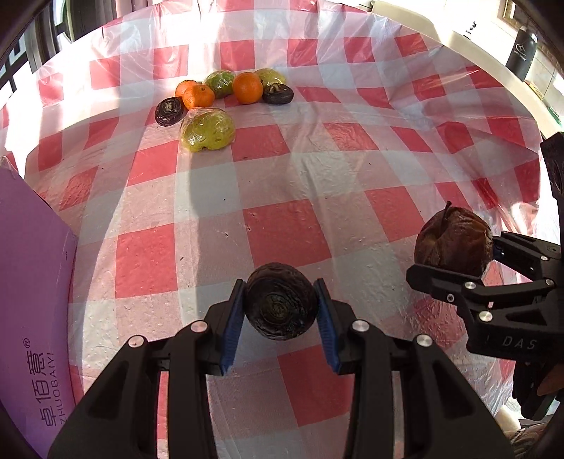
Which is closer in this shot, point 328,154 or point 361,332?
point 361,332

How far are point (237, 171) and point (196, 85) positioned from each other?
145 mm

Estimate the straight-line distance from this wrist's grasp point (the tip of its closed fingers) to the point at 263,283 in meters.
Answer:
0.03

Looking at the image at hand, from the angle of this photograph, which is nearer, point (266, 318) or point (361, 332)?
point (361, 332)

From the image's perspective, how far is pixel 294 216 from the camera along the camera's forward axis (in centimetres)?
17.2

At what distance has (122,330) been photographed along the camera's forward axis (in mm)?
115

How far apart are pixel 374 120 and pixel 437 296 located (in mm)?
260

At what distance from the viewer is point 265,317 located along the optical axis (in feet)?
0.33

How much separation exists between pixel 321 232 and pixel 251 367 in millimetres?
111

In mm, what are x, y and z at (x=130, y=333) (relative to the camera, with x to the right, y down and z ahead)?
(-107, 72, 115)

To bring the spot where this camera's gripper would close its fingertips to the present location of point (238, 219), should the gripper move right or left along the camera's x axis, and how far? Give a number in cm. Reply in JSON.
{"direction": "left", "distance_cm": 3.3}

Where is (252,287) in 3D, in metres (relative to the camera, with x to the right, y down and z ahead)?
(-0.014, 0.027, 0.105)

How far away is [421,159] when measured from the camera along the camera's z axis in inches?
9.23

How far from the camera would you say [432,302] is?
145 mm

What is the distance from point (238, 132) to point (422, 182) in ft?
0.72

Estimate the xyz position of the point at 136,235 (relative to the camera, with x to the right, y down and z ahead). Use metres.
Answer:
(-0.119, 0.003, 0.151)

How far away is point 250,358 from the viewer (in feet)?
0.39

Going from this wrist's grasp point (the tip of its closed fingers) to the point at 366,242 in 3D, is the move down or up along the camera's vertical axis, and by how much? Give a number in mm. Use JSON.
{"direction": "up", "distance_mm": 27}

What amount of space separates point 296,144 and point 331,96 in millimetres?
151

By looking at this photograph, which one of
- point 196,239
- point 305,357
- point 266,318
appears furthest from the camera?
point 196,239

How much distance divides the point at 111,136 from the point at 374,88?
43.4 centimetres

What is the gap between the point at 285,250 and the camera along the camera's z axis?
0.16 meters

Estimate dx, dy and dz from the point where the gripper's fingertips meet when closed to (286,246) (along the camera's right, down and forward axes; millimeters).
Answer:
(4, -25, 29)

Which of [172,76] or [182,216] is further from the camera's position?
[172,76]

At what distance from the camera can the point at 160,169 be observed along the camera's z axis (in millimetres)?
186

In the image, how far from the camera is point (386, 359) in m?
0.06

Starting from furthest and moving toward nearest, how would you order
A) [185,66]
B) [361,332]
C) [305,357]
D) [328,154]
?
[185,66], [328,154], [305,357], [361,332]
